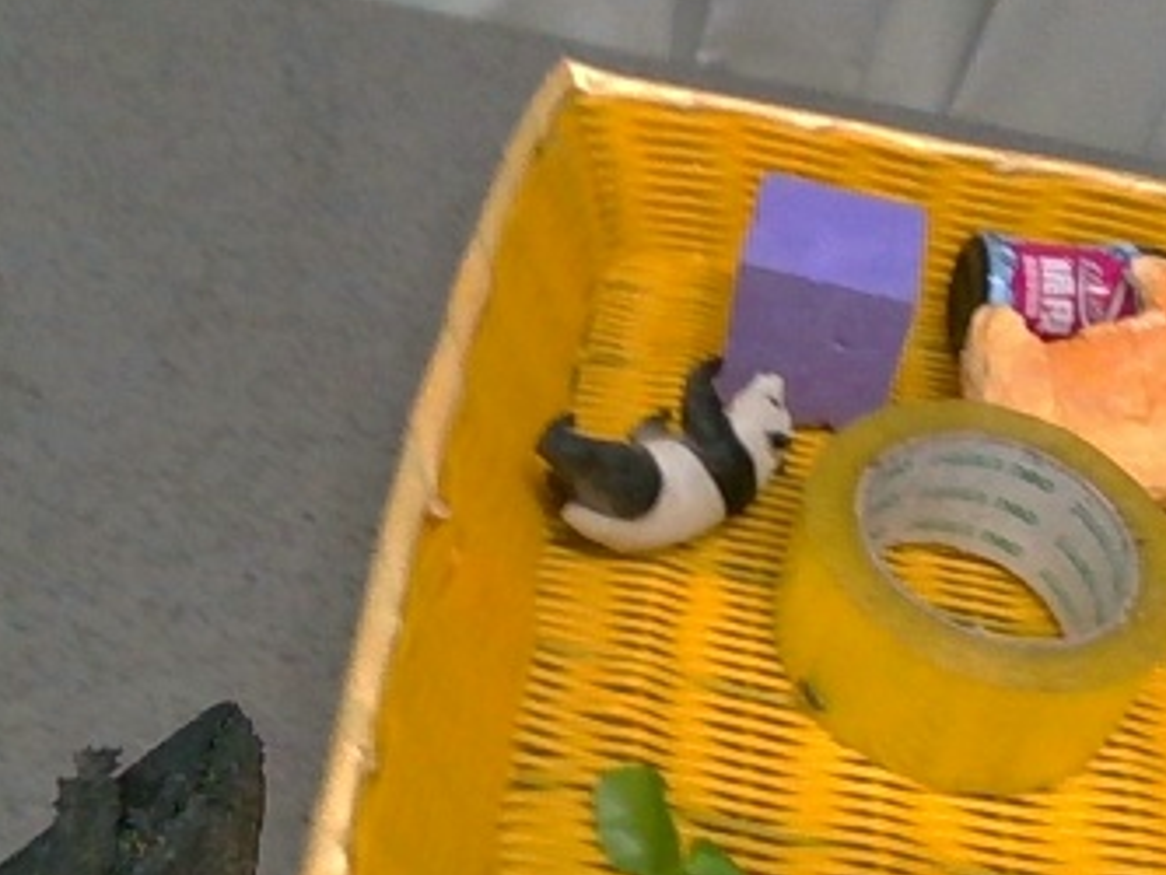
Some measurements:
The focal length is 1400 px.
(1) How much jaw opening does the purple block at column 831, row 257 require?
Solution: 2.2 inches
